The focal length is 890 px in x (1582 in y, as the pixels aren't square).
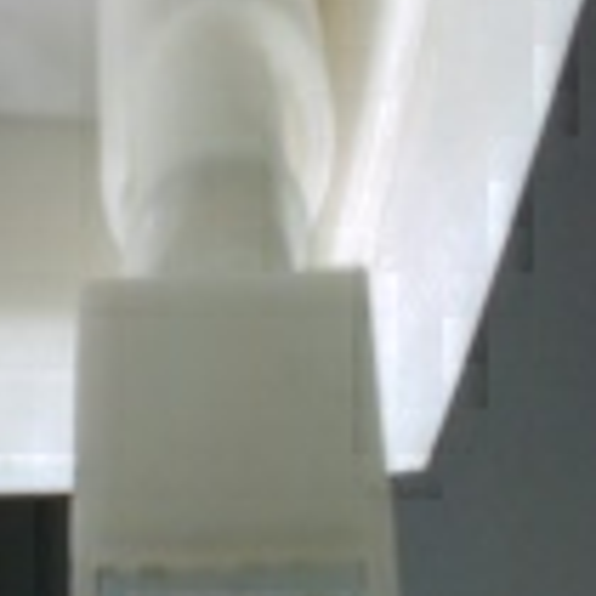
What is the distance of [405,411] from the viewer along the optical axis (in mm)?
159

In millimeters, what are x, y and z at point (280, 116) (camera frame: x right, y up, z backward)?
(-2, 11, -100)

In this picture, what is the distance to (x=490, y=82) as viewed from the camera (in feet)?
0.425

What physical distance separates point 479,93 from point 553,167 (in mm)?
56

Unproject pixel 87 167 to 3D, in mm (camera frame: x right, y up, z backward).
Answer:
(-35, 12, -148)

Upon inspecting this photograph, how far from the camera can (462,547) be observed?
0.769ft

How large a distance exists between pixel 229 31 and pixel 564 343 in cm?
12.6

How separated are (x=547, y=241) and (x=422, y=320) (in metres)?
0.051

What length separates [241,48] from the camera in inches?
3.90

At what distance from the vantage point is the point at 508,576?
24.4 cm

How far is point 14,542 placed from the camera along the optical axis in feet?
0.666

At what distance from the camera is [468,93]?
130mm

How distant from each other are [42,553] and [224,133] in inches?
5.22

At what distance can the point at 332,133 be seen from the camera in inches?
4.90

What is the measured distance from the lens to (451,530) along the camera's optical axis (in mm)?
230

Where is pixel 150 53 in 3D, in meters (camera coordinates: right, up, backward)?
(-0.017, 0.016, -0.105)
